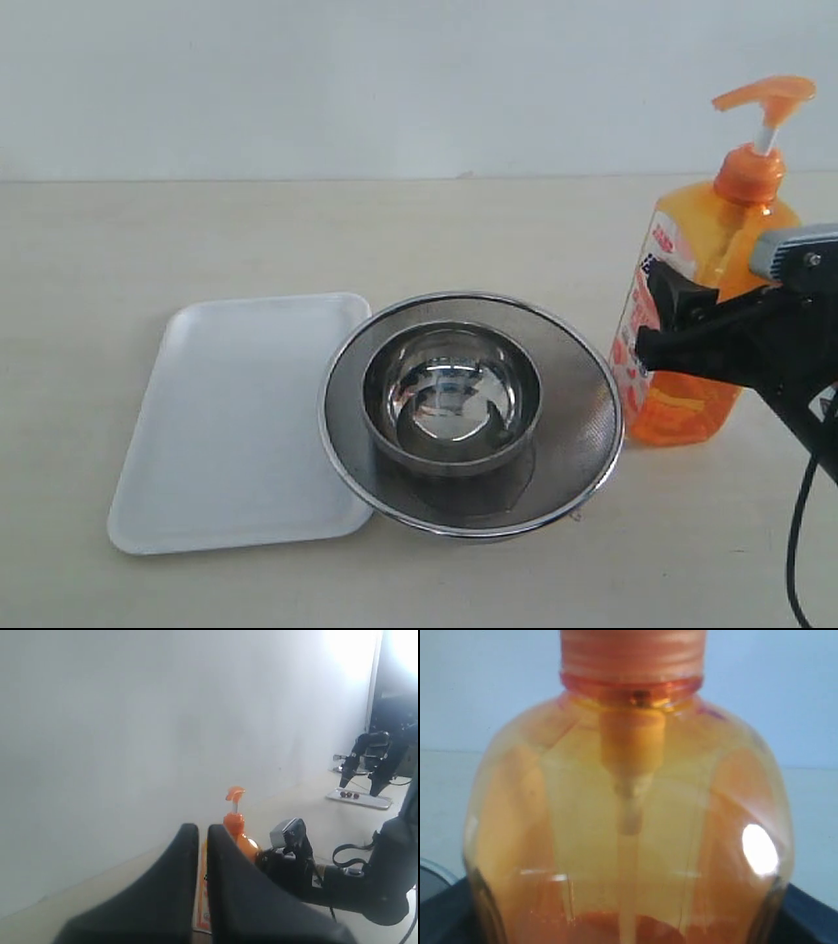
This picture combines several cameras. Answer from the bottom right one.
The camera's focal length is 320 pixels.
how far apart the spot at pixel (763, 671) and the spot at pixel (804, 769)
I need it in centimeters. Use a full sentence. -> Measured point to point, the spot at pixel (763, 671) and the spot at pixel (804, 769) are 15.9 centimeters apart.
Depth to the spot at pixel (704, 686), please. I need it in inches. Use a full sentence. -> The range from the camera to the spot at pixel (704, 686) is 17.6 inches.
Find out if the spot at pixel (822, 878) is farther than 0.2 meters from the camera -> yes
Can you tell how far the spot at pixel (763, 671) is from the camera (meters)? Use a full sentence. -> Measured from the camera, the spot at pixel (763, 671) is 0.428 meters away.
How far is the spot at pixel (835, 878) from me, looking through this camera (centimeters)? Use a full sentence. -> In this image, the depth of the spot at pixel (835, 878) is roughly 29.0 centimeters.
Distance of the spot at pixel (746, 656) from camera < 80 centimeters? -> yes
